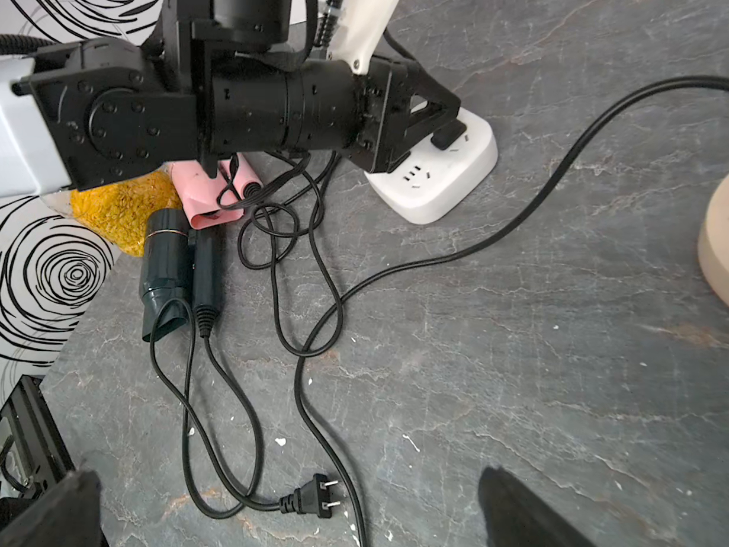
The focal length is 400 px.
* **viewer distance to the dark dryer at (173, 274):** 441 mm.
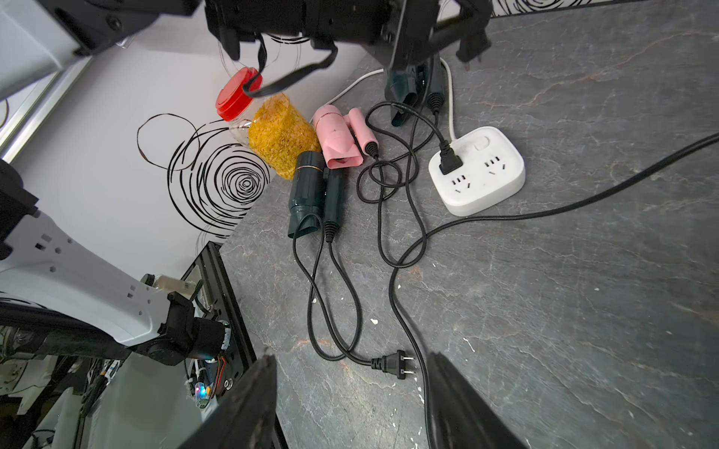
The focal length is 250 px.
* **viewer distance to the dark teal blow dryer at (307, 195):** 453 mm.
